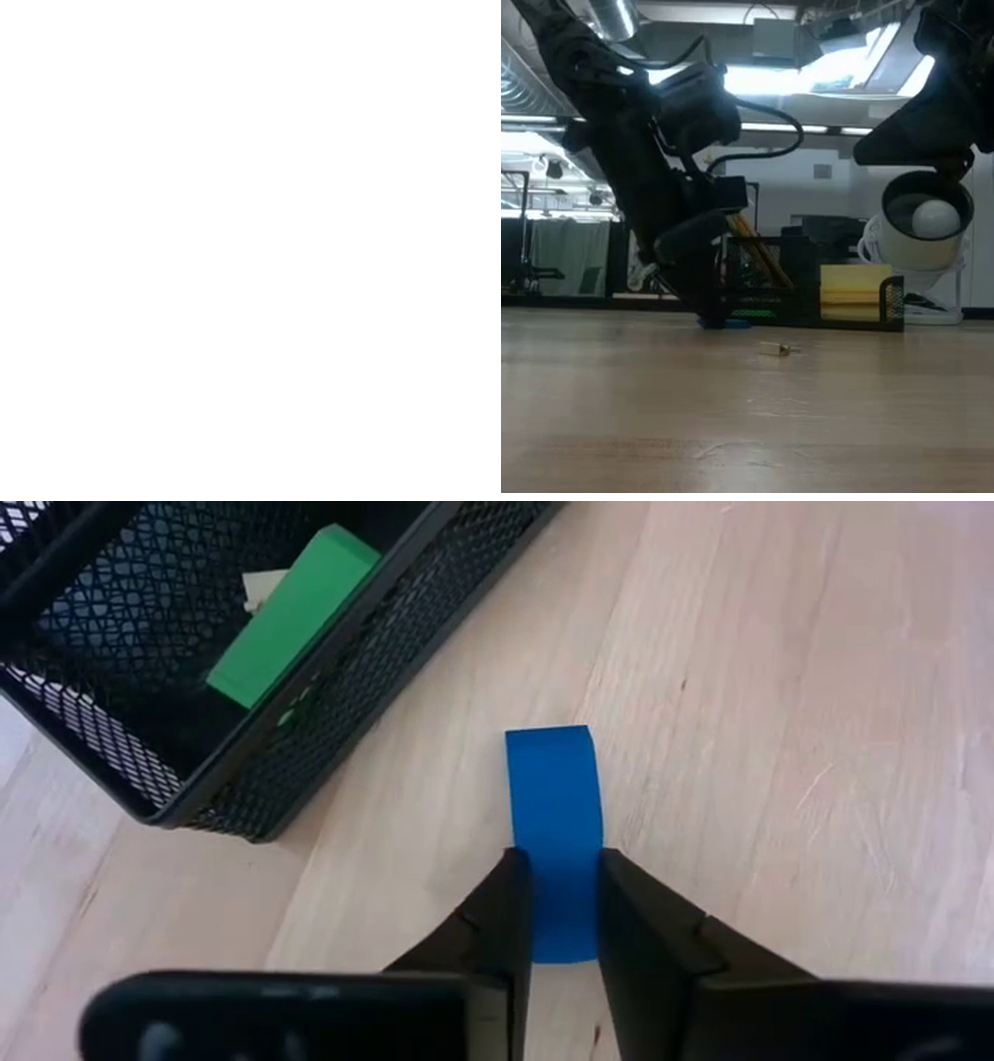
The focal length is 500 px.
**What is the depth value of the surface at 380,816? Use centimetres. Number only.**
10.6

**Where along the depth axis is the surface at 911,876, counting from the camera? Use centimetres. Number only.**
10.0

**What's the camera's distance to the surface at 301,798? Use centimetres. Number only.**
10.8

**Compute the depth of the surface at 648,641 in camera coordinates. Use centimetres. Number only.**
11.0

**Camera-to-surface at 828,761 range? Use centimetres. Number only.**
10.5

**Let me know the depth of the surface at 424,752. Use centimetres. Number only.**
10.8

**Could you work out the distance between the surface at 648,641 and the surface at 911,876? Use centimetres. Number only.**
7.2

